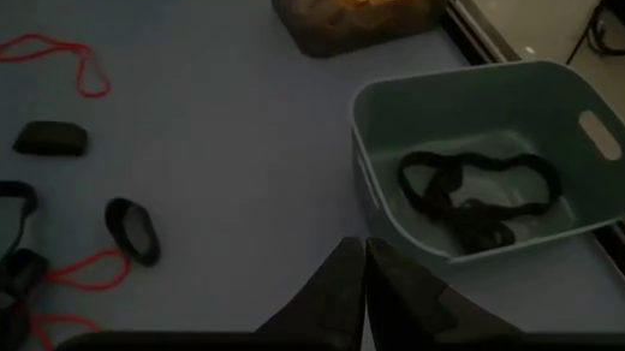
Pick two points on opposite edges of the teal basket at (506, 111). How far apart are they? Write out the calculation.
Physical size ~ 14.9 cm
Edges: (491, 66), (518, 247)
Size in the image = sqrt((518 - 491)**2 + (247 - 66)**2) = 183 px
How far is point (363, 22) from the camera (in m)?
0.411
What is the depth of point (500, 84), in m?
0.330
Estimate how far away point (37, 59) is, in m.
0.389
